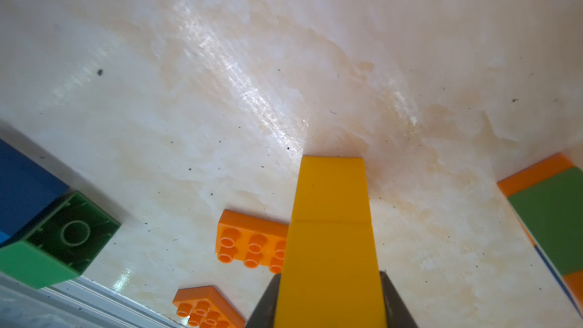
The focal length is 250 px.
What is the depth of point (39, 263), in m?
0.128
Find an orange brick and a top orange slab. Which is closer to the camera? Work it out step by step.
Orange brick: at (251, 239), depth ≈ 14.9 cm
Top orange slab: at (557, 163), depth ≈ 12.4 cm
Depths: 12.4 < 14.9
Answer: top orange slab
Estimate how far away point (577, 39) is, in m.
0.098
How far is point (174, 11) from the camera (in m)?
0.094
